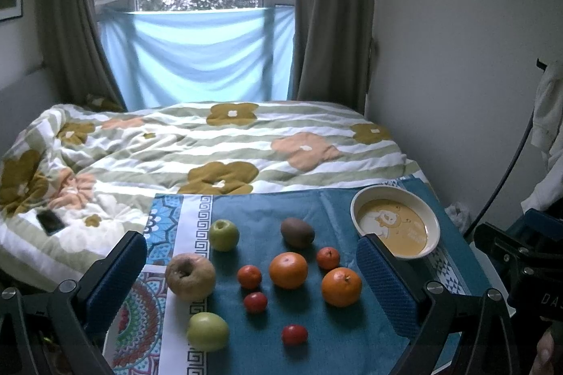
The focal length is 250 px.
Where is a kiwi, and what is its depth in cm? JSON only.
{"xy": [298, 233], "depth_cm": 39.4}
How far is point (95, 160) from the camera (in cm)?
93.5
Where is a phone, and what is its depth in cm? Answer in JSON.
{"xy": [49, 221], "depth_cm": 63.1}
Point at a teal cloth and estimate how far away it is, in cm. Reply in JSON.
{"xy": [336, 366], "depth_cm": 22.6}
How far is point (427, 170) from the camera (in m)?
1.021
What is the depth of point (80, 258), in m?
0.530
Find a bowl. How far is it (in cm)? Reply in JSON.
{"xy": [372, 193], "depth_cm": 48.6}
